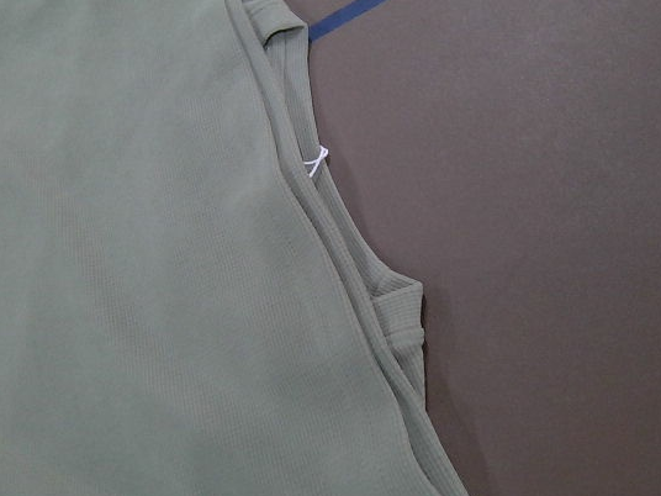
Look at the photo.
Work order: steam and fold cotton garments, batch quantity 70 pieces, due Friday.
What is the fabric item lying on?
A plain brown surface
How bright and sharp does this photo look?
Dim and slightly soft
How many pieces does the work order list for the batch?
70 pieces
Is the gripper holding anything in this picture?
No, no gripper is visible
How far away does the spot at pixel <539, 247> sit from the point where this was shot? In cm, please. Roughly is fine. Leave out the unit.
23
